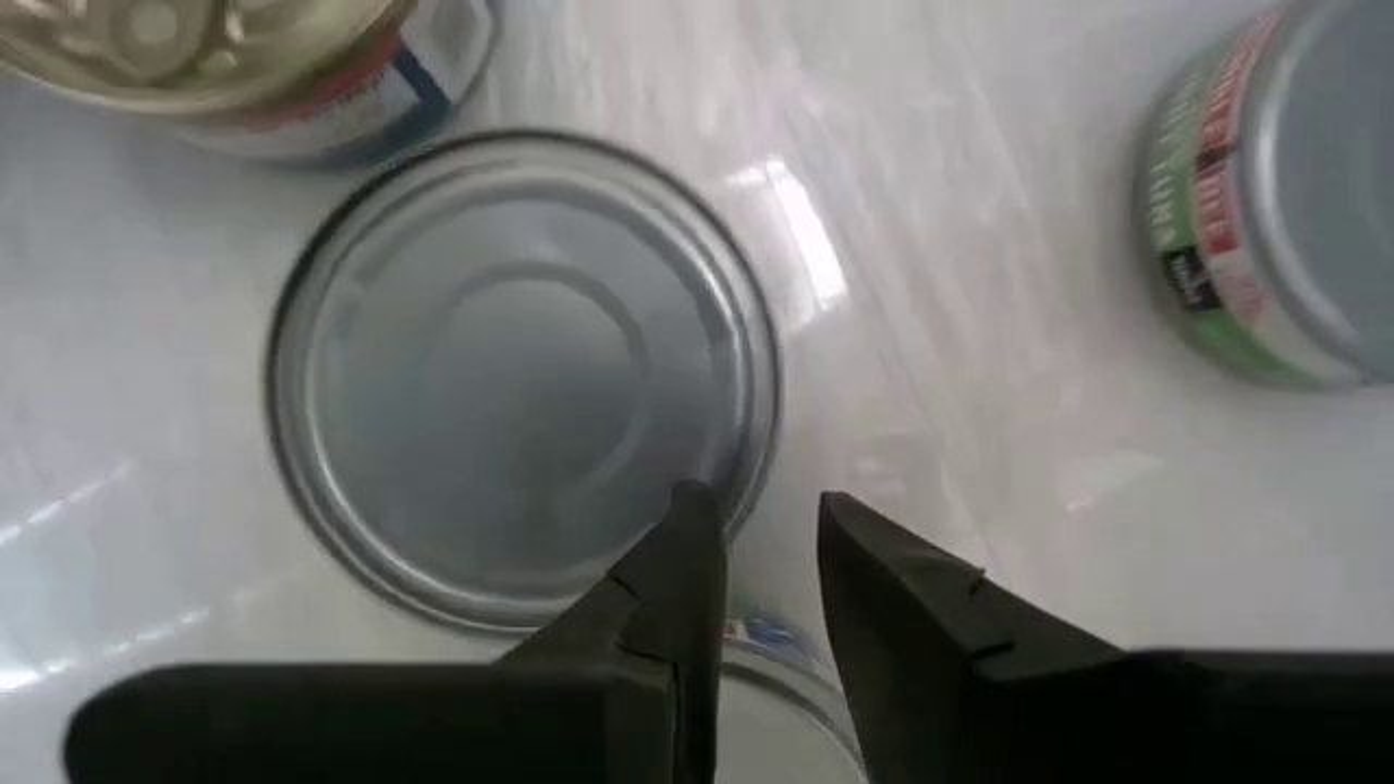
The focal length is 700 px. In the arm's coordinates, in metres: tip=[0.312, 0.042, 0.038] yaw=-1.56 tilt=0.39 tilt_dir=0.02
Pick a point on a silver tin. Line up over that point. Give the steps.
Silver tin: at (512, 373)
Spot straight below the gripper: (761, 489)
Gap right in the picture ≈ -0.051 m
Gap up in the picture ≈ 0.024 m
Picture right, in the arm's axes = (cos(yaw), sin(yaw)) = (cos(-1.56), sin(-1.56)) = (0.011, -1.000)
Picture up, in the arm's axes = (-sin(yaw), cos(yaw)) = (1.000, 0.011)
Move = gap right · picture right + gap up · picture up = -0.051 · (0.011, -1.000) + 0.024 · (1.000, 0.011) = (0.023, 0.051) m
New position = tip + move = (0.312, 0.042) + (0.023, 0.051) = (0.335, 0.093) m
Distance to move = √(0.023² + 0.051²) = 0.056 m
Lined up before moving (within 0.02 m)? 0.056 ≥ 0.02, so no
